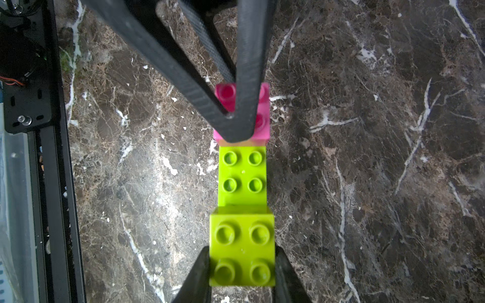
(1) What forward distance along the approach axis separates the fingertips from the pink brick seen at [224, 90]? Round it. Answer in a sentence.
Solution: Only counting the approach direction, the pink brick seen at [224, 90] is forward of the fingertip plane by 4 cm.
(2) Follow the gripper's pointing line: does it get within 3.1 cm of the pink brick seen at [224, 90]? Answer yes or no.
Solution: no
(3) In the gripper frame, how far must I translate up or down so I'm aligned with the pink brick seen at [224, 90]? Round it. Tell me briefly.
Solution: Shift 8 cm up.
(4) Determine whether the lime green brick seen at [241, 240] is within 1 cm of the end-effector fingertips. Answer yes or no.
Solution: no
